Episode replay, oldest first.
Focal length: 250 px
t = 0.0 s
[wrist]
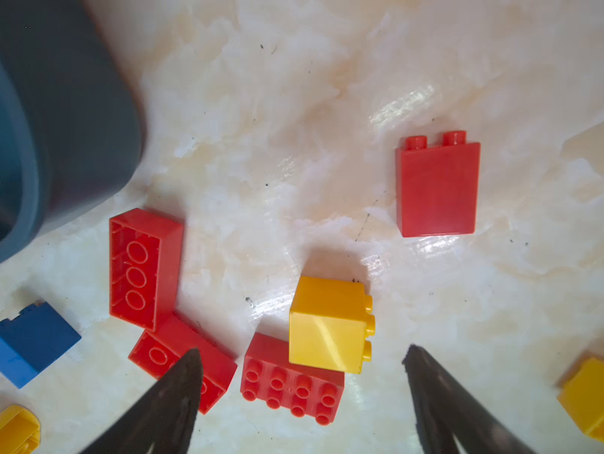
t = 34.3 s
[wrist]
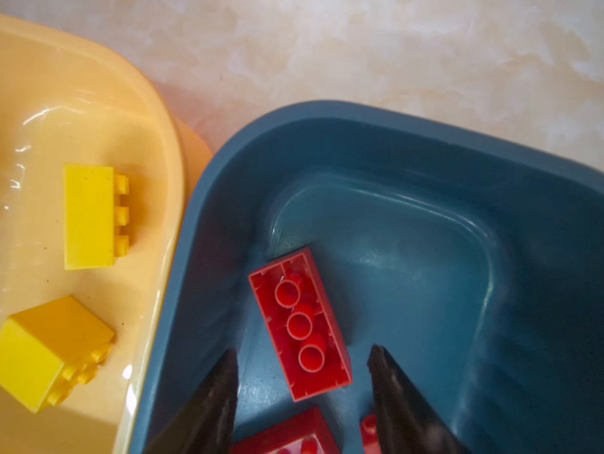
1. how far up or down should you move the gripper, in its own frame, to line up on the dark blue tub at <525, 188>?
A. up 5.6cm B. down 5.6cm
A.
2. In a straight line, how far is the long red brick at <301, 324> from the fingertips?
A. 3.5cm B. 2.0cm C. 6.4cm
A.
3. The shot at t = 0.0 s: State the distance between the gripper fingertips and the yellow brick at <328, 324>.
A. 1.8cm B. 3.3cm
B.
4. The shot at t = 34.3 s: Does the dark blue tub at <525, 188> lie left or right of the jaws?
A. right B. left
A.
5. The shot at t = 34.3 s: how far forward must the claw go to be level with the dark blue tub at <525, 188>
2.1cm.
